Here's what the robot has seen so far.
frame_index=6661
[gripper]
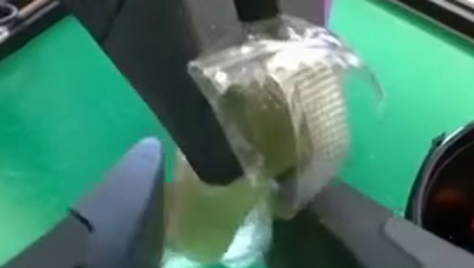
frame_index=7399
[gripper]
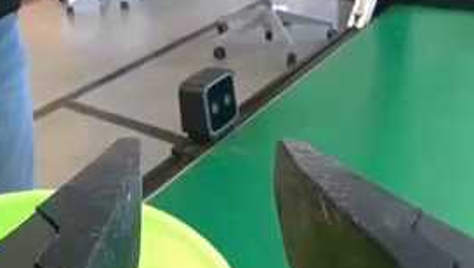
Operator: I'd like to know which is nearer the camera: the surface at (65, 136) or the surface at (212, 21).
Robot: The surface at (65, 136).
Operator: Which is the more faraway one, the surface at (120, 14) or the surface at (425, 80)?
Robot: The surface at (120, 14).
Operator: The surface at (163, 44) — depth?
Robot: 130.9 in.
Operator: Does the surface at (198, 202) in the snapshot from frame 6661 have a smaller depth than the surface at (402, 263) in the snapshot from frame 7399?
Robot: No.
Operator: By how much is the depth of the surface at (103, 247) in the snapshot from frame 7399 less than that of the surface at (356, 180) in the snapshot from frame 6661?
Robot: 14.1 in.
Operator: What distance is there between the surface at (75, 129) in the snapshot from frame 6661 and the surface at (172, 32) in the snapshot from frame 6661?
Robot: 16.5 in.
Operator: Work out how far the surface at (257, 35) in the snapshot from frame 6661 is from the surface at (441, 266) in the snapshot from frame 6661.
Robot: 1.5 in.
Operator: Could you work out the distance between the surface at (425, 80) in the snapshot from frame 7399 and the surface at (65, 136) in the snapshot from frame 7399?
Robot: 81.7 in.
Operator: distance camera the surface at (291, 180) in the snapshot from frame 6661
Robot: 3.1 in.
